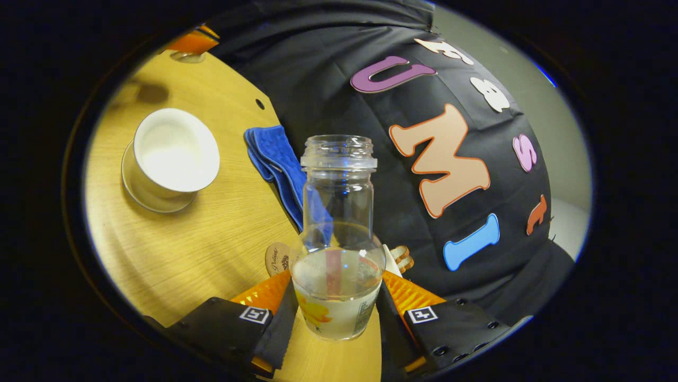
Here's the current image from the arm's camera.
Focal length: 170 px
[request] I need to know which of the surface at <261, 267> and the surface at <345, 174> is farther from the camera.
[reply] The surface at <261, 267>
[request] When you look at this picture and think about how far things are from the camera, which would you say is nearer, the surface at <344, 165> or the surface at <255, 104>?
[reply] The surface at <344, 165>
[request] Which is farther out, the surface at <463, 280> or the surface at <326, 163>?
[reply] The surface at <463, 280>
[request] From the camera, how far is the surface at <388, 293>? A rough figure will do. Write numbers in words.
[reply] Nine centimetres
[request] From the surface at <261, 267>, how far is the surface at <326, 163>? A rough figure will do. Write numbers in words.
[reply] Twenty-one centimetres
